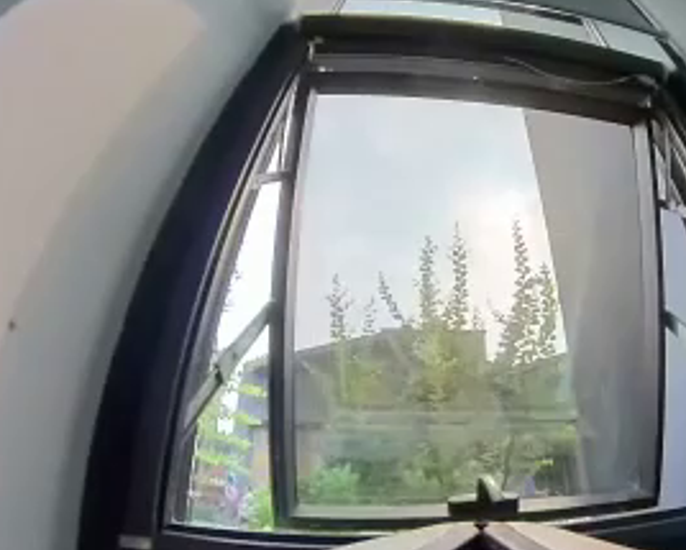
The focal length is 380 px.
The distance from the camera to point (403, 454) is 58.8 centimeters.
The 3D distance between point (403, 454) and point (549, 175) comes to 56.1 centimeters.
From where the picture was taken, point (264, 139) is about 53.1 centimeters away.
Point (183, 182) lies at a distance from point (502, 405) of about 54.7 centimeters.
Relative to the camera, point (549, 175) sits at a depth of 63.4 centimeters.
